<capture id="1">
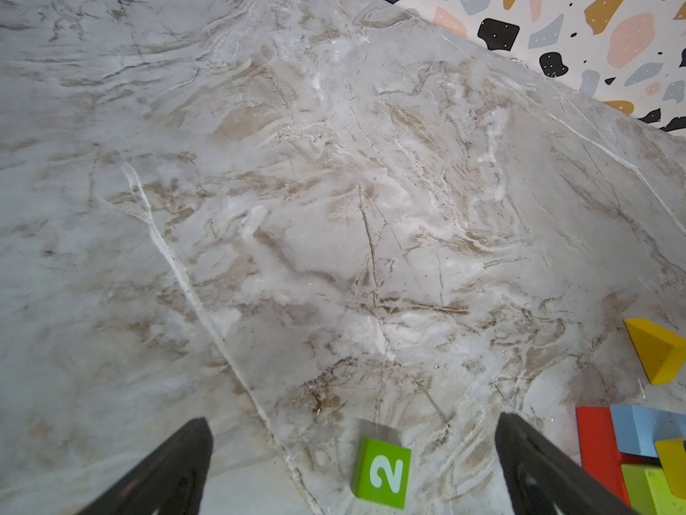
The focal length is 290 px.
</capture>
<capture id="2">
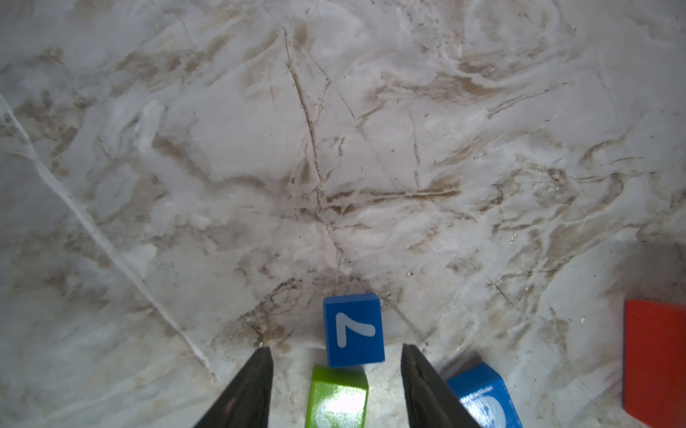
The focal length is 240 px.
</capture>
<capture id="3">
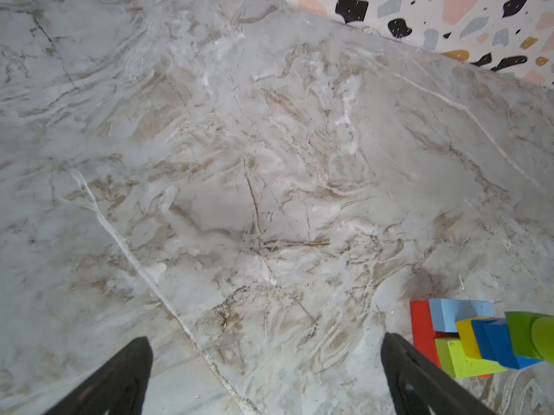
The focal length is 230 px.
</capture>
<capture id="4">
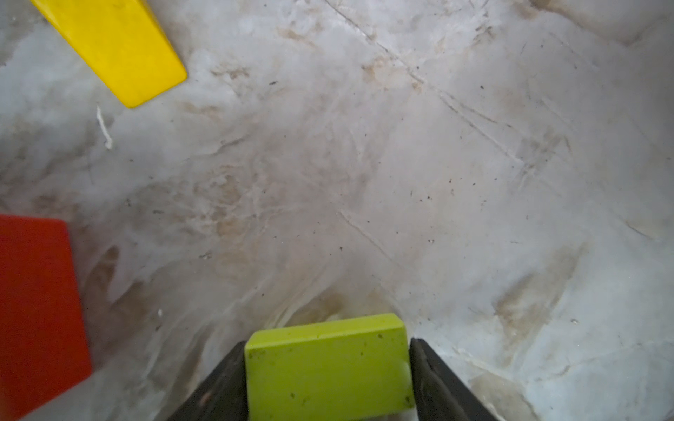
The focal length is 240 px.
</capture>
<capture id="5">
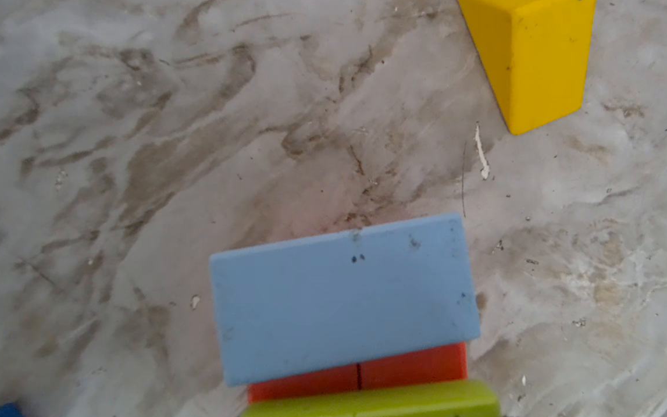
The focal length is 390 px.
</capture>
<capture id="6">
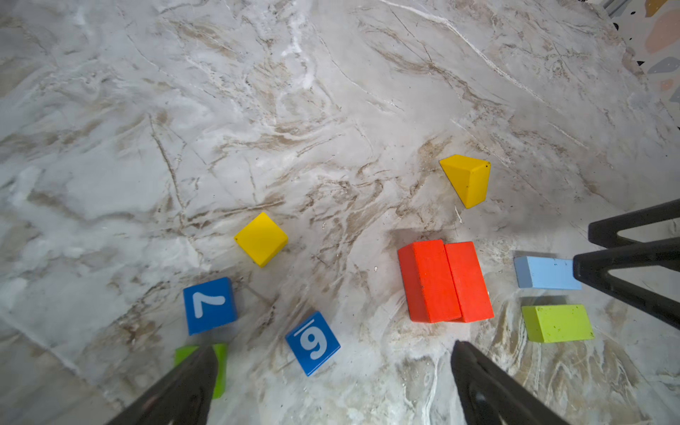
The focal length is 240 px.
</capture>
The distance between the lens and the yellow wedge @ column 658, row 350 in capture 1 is 245 mm.
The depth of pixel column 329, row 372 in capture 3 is 229 mm.
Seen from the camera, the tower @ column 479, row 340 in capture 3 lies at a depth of 207 mm.
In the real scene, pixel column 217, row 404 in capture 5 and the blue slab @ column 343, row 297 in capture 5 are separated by 72 mm, point to point.
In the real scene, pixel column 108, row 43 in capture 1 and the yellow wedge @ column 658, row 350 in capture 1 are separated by 544 mm, point to point.
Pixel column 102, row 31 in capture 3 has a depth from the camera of 305 mm.
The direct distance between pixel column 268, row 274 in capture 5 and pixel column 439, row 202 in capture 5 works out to 71 mm.
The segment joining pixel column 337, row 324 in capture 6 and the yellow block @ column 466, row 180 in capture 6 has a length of 184 mm.
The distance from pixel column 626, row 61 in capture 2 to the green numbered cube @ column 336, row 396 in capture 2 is 253 mm.
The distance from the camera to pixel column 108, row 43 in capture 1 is 265 mm.
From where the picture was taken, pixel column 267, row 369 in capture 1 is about 190 mm away.
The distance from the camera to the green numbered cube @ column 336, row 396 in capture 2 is 123 mm.
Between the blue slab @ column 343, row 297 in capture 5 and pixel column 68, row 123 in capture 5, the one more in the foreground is the blue slab @ column 343, row 297 in capture 5.
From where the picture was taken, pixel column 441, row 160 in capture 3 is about 366 mm away.
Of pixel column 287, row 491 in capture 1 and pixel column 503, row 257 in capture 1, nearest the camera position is pixel column 287, row 491 in capture 1.
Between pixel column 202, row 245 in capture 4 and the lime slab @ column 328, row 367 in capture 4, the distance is 69 mm.
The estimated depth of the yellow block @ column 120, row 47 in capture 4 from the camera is 91 mm.
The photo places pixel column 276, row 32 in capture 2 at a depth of 149 mm.
